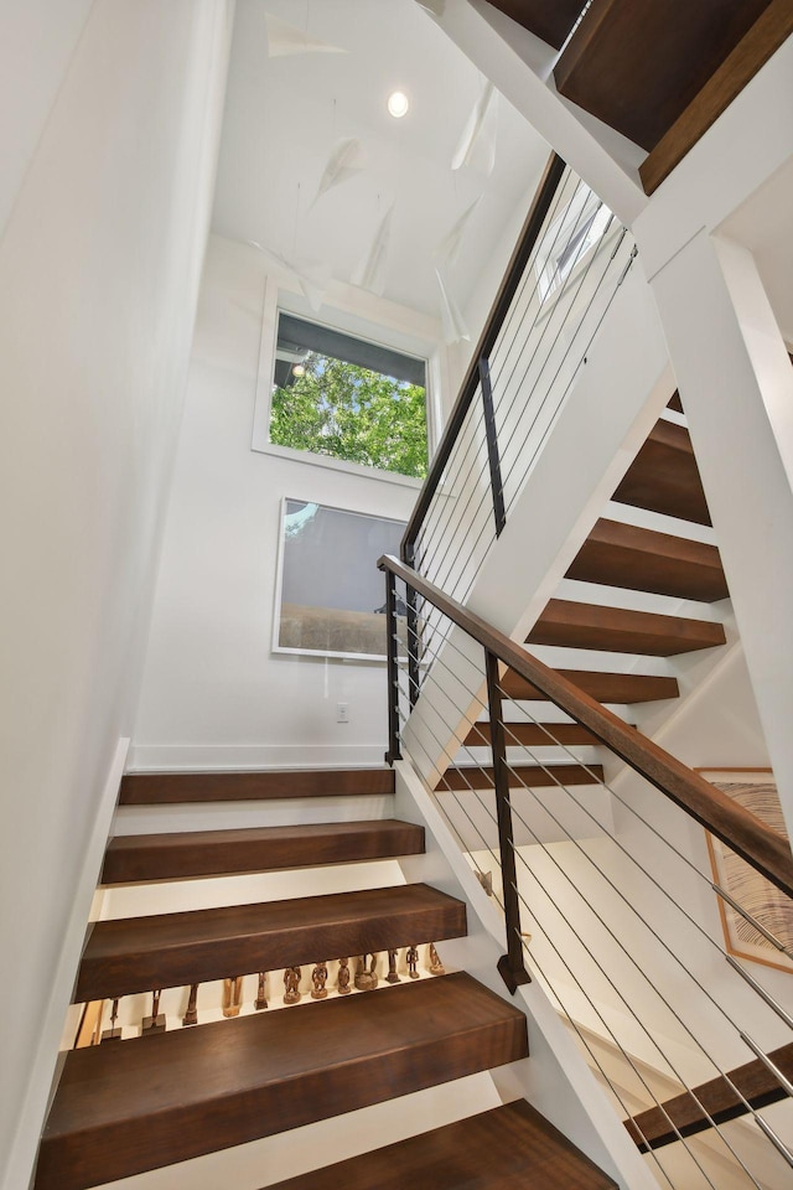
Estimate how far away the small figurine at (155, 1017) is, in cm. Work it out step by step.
Opposite edges: (153, 991), (153, 1034)
Physical size ~ 18.9 cm
Size in the image = 1034 - 991 = 43 px
Focal length ~ 530 px
Depth = focal length * physical size / size in the image = 530 * 18.9 / 43 = 233.0 cm
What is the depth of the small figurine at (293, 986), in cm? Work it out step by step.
Opposite edges: (292, 968), (292, 1004)
Physical size ~ 15.8 cm
Size in the image = 1004 - 968 = 36 px
Depth = focal length * physical size / size in the image = 530 * 15.8 / 36 = 232.6 cm
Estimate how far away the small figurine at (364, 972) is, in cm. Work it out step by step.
Opposite edges: (366, 954), (366, 991)
Physical size ~ 11.9 cm
Size in the image = 991 - 954 = 37 px
Depth = focal length * physical size / size in the image = 530 * 11.9 / 37 = 170.5 cm
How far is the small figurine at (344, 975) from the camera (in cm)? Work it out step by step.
Opposite edges: (342, 959), (343, 995)
Physical size ~ 14.8 cm
Size in the image = sqrt((343 - 342)**2 + (995 - 959)**2) = 36 px
Depth = focal length * physical size / size in the image = 530 * 14.8 / 36 = 217.9 cm
